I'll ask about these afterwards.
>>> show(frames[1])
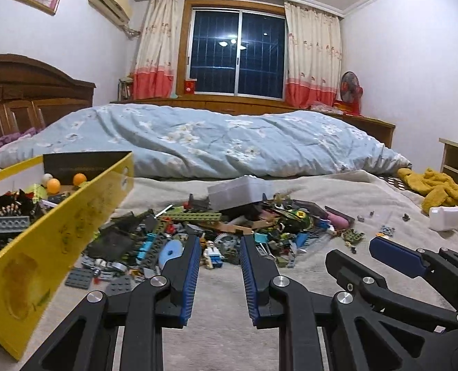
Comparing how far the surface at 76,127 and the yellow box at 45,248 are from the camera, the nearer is the yellow box at 45,248.
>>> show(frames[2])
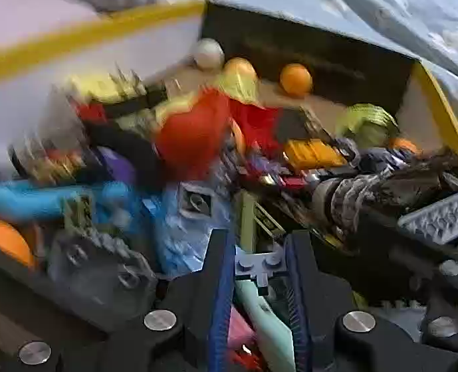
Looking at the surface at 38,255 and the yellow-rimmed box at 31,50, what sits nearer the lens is the surface at 38,255.
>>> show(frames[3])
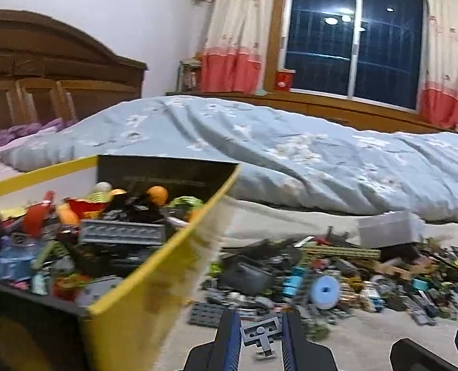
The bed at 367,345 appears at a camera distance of 22.4 cm.
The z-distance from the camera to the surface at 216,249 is 41.6 cm.
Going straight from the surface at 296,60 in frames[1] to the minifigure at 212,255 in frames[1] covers 292.0 cm.
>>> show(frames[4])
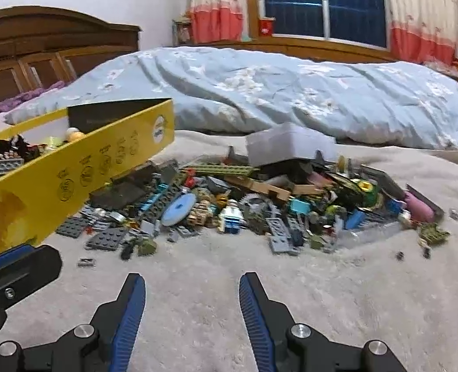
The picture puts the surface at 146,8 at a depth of 194.9 cm.
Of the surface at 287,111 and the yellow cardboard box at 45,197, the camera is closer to the yellow cardboard box at 45,197.
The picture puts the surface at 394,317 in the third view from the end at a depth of 15.4 cm.
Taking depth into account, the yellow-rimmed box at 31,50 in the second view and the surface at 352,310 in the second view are 29.0 cm apart.
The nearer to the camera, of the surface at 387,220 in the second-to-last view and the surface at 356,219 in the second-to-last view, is the surface at 387,220 in the second-to-last view.
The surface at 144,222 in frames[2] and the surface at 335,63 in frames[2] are 41.8 cm apart.
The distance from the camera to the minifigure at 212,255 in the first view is 25.4 cm.
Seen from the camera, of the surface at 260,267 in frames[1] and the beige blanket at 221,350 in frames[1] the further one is the beige blanket at 221,350 in frames[1].
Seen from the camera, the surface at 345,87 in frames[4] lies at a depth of 62.0 cm.
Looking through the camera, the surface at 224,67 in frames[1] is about 261.0 cm away.
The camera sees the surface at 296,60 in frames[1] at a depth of 238.0 cm.
